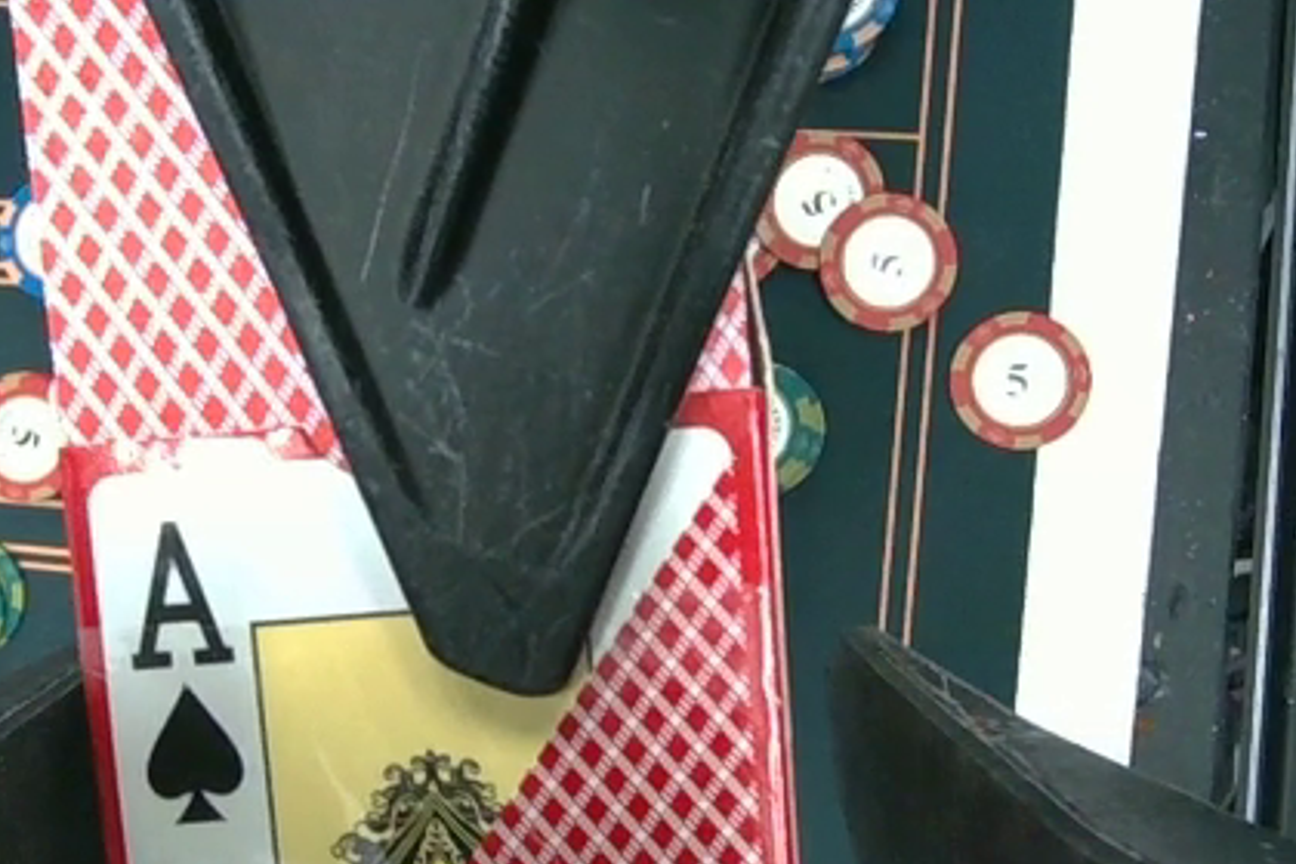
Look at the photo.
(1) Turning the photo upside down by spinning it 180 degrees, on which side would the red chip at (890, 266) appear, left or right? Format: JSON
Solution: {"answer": "left"}
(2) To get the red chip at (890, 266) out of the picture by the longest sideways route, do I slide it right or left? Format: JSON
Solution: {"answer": "left"}
